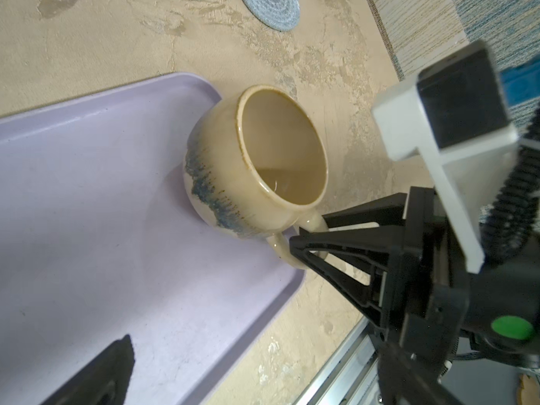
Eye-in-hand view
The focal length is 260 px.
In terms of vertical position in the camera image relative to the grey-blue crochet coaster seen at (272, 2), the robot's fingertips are further down.
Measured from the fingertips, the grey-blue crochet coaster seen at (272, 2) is 385 mm away.
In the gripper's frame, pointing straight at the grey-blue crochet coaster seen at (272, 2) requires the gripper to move up.
